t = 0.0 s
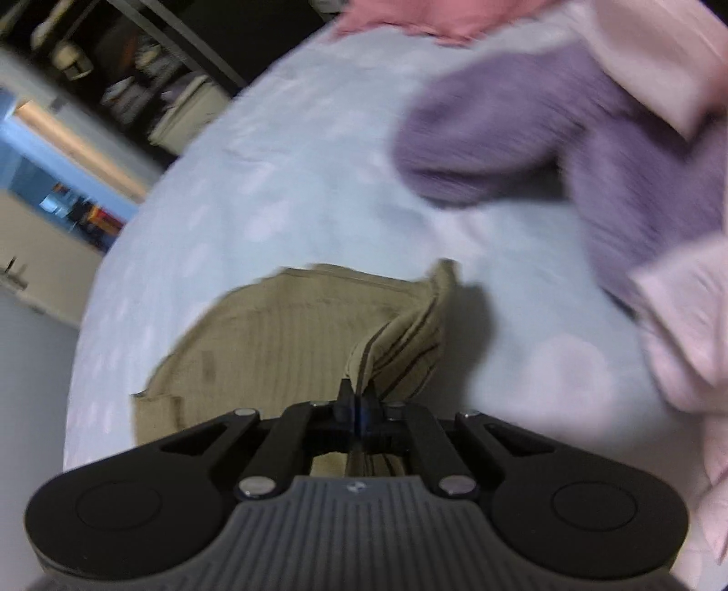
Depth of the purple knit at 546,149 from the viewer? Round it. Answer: 19 cm.
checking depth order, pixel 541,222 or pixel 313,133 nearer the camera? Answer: Pixel 541,222.
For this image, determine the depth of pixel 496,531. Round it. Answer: 4 cm.
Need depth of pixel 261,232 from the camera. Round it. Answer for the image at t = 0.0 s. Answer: 47 cm.
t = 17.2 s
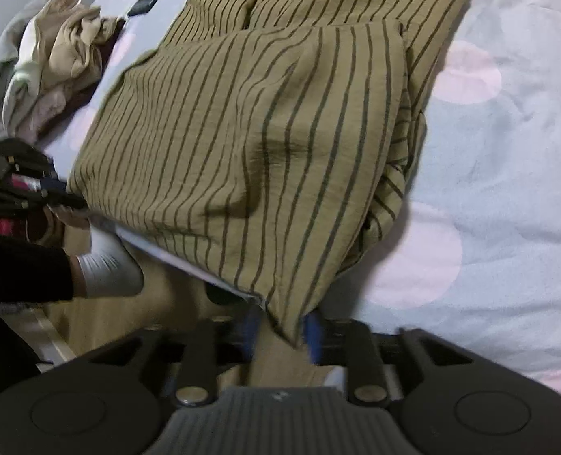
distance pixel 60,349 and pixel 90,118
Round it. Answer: 133 cm.
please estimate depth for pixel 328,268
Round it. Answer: 13 cm.
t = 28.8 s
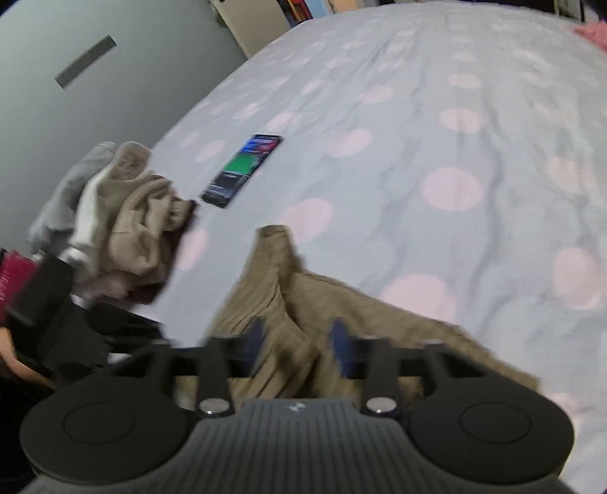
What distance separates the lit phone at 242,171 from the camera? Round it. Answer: 44 cm.
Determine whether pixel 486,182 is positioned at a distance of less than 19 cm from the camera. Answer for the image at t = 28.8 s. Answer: No.
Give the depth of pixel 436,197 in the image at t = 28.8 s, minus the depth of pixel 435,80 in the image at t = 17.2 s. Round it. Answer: 11 cm.
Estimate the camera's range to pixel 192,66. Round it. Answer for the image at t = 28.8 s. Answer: 144 cm.
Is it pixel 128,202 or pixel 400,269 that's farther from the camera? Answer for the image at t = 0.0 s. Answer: Pixel 128,202.
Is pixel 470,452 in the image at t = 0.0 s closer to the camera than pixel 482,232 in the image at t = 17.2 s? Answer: Yes.
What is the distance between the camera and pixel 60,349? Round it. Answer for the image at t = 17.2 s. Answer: 112 cm.
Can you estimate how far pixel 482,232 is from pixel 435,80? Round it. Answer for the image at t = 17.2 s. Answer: 11 cm.
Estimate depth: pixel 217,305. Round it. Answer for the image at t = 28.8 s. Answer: 33 cm.
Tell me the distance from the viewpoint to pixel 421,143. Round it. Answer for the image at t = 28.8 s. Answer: 34 cm.
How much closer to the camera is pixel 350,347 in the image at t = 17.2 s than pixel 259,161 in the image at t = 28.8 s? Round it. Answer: 36 cm.
